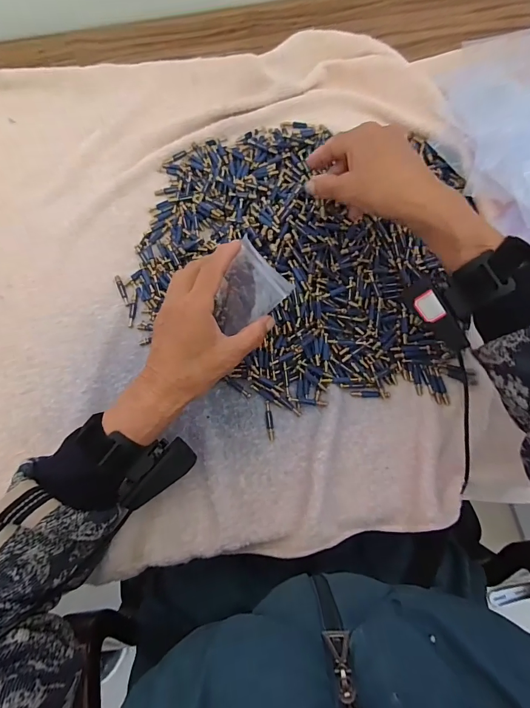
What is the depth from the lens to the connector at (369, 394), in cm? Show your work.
Edge pixels: (350, 394), (389, 394)
True span parallel to the image plane ≈ 4.1 cm
Span in pixels = 389 - 350 = 39 px
Focal length ≈ 370 px
Depth = focal length · true span / span in pixels = 370 · 4.1 / 39 = 38.9 cm
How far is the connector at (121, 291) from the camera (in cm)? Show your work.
Edge pixels: (116, 276), (128, 303)
True span parallel to the image plane ≈ 3.3 cm
Span in pixels = √((128 - 116)² + (303 - 276)²) = 30 px
Depth = focal length · true span / span in pixels = 370 · 3.3 / 30 = 40.7 cm
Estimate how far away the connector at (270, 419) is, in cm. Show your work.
Edge pixels: (267, 401), (272, 441)
True span parallel to the image plane ≈ 4.1 cm
Span in pixels = √((272 - 267)² + (441 - 401)²) = 40 px
Depth = focal length · true span / span in pixels = 370 · 4.1 / 40 = 37.9 cm
